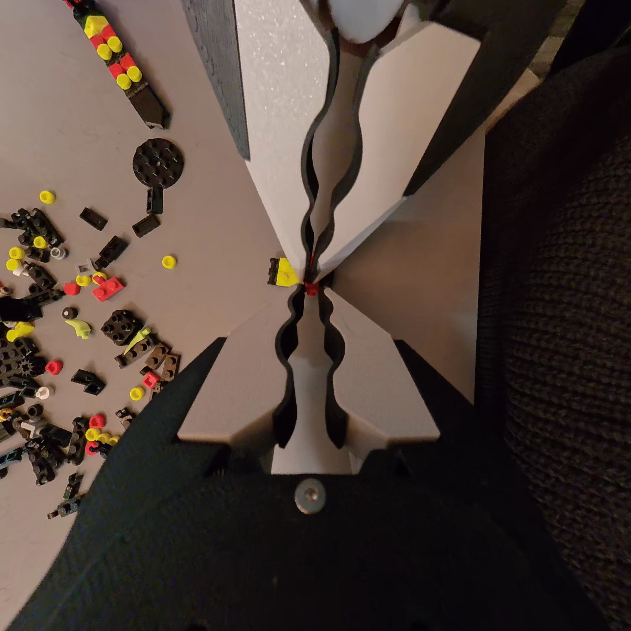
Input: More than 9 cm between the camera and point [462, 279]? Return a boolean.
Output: true
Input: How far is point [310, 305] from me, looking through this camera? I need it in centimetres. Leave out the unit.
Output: 16.3
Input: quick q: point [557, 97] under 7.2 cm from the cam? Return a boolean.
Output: false
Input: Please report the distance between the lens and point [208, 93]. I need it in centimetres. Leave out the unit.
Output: 17.0
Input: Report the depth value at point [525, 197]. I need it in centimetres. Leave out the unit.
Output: 15.3
